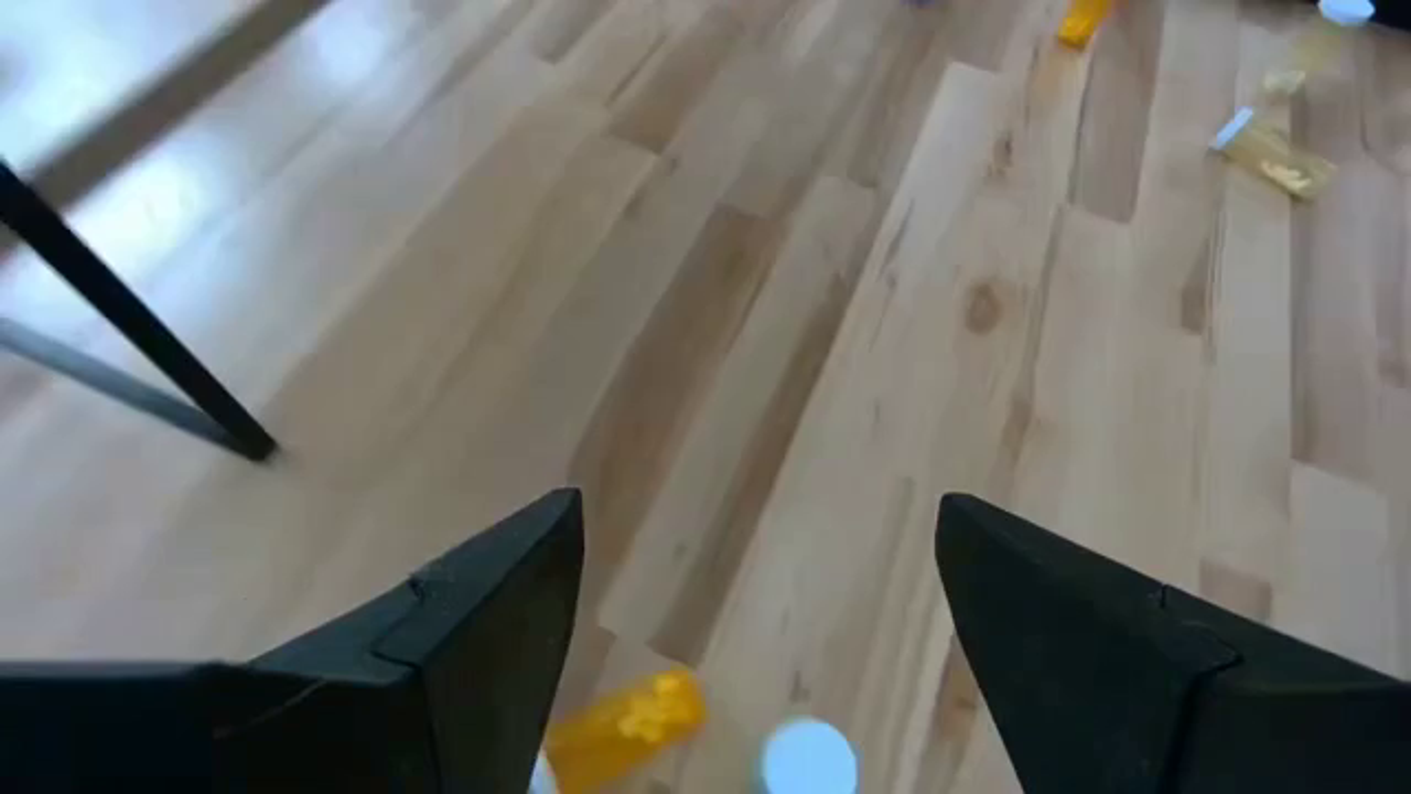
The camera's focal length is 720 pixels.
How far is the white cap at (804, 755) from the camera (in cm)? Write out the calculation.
True span ≈ 2.7 cm
Edges: (763, 755), (854, 755)
Apparent span = 854 - 763 = 91 px
Depth = focal length · true span / apparent span = 720 · 2.7 / 91 = 21.4 cm
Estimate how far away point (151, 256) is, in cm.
35.1
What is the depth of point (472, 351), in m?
0.34
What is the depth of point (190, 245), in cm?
35.6
